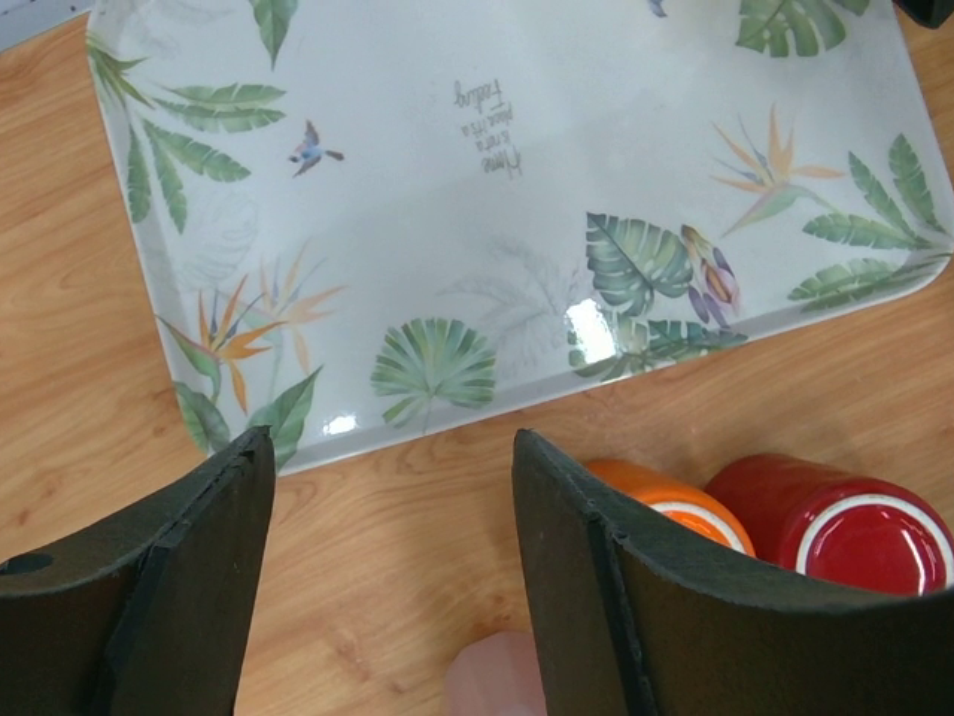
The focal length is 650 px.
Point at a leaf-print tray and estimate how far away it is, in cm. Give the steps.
Pixel: (485, 202)
Endpoints: (139, 250), (905, 53)
Apparent size = √((905 − 139)² + (250 − 53)²) = 791 px
Actual size ≈ 45.3 cm
Distance from the camera = focal length × actual size / apparent size = 650 × 45.3 / 791 = 37.2 cm
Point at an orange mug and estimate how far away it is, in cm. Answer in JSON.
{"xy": [686, 498], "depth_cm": 28.6}
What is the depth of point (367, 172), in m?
0.375
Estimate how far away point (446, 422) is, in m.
0.359
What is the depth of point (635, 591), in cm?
7.4
